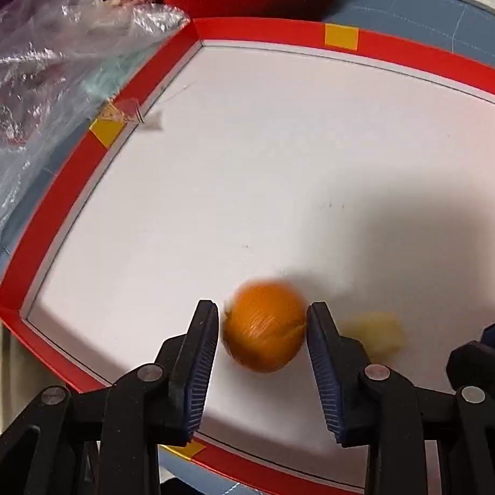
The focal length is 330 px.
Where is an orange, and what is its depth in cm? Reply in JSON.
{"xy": [266, 317], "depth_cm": 11.2}
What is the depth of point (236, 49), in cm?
23.4
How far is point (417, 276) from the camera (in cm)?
14.1
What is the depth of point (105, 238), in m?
0.174
